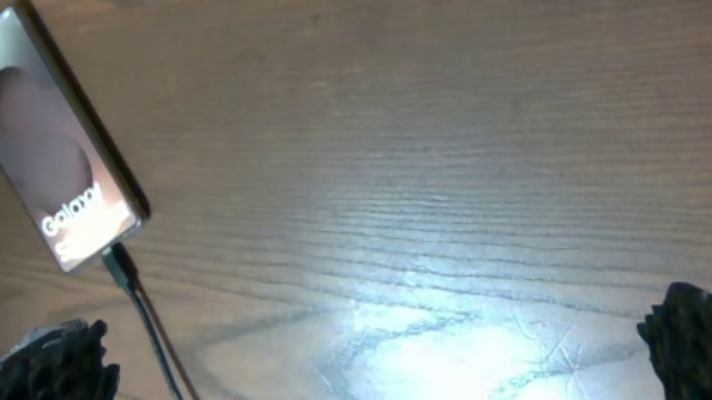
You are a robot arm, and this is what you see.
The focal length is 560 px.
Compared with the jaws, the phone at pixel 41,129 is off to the left.
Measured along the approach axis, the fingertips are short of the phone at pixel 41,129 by 25.0 centimeters.
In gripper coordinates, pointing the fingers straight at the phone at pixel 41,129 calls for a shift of 20.1 centimeters left and 6.2 centimeters down.
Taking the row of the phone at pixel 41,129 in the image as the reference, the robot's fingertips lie below it.
